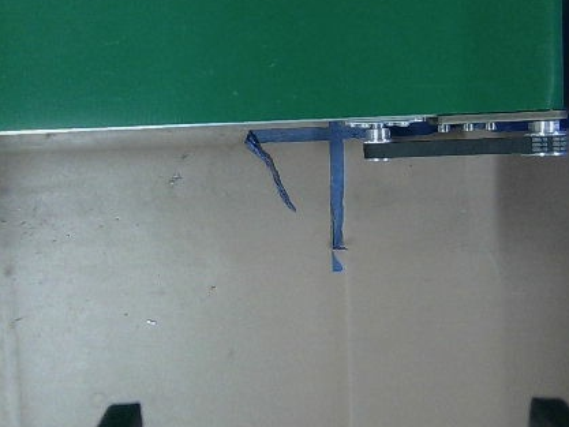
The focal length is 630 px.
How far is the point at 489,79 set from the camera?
387 millimetres

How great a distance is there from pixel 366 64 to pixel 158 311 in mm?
237

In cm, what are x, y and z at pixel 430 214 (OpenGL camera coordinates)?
(10.7, -0.1, -46.7)

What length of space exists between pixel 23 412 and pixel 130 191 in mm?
189

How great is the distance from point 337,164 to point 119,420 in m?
0.34

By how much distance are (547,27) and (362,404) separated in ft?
0.97

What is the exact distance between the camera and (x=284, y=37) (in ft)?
1.27

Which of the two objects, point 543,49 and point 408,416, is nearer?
point 543,49

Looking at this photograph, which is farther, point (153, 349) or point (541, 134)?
point (153, 349)

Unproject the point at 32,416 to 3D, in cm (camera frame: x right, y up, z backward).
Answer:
(-19.2, -15.5, -49.0)

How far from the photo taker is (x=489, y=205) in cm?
46.6

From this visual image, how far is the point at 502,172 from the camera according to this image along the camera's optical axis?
462 millimetres

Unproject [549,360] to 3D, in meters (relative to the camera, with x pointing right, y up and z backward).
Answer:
(0.198, -0.110, -0.479)

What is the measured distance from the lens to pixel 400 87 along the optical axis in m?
0.39

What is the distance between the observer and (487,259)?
470mm

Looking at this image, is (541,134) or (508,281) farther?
(508,281)

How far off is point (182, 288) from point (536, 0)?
1.019ft

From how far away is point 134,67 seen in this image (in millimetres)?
390

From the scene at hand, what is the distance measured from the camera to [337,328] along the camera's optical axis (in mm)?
478

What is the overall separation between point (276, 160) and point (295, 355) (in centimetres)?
14.7

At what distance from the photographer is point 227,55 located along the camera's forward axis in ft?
1.27
